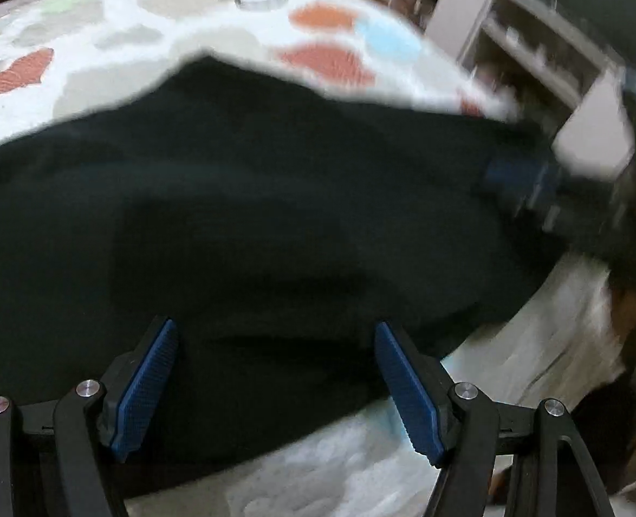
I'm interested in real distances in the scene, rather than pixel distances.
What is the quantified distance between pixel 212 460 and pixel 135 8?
1.442 ft

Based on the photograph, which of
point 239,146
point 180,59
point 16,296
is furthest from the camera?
point 180,59

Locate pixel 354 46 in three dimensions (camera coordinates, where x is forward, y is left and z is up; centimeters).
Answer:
(29.8, -4.5, 21.9)

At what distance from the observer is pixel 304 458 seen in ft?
0.378

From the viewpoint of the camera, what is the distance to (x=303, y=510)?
0.345 ft

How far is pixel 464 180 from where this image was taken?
20.7 centimetres

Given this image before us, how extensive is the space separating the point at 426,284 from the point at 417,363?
71mm

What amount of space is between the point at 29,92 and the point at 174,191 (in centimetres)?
20.3

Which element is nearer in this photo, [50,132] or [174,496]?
[174,496]

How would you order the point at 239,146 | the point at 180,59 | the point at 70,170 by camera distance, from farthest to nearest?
the point at 180,59 → the point at 239,146 → the point at 70,170

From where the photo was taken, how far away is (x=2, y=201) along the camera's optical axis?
100 millimetres

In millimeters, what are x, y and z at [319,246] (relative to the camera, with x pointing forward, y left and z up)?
(144, -1, 5)

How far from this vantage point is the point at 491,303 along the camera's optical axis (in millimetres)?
170

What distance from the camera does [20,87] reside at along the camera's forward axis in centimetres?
16.9

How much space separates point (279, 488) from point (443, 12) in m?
1.874

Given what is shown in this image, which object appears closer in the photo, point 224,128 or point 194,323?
point 194,323

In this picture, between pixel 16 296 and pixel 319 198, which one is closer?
pixel 16 296

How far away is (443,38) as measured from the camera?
52.93 inches

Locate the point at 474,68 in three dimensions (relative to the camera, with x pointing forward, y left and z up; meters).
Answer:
(1.364, -0.833, 0.937)

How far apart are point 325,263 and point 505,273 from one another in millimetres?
120

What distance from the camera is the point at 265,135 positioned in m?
0.169

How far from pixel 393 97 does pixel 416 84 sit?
0.055m

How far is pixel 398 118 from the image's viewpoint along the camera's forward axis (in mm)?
218
